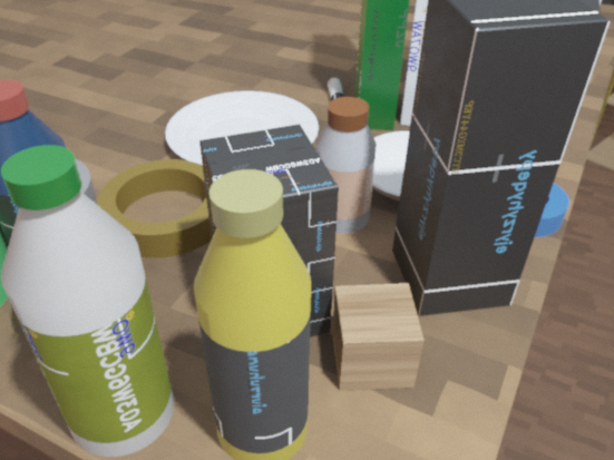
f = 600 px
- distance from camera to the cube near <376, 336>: 13.9 in
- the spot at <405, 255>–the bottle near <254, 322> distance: 8.4 in
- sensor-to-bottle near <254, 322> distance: 10.2 in
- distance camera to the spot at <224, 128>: 24.4 in
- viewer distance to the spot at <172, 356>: 15.6 in
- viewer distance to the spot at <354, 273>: 18.2 in
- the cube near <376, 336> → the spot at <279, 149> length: 4.9 in
